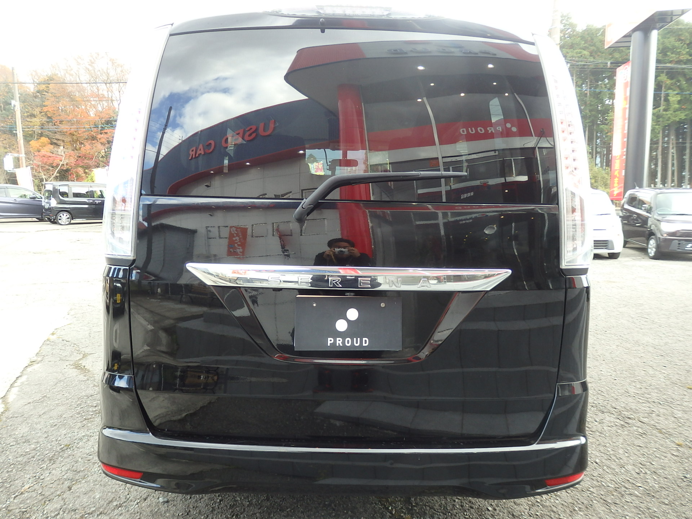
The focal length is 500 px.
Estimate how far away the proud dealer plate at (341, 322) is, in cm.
154.0
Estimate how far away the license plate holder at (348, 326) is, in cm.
154.0
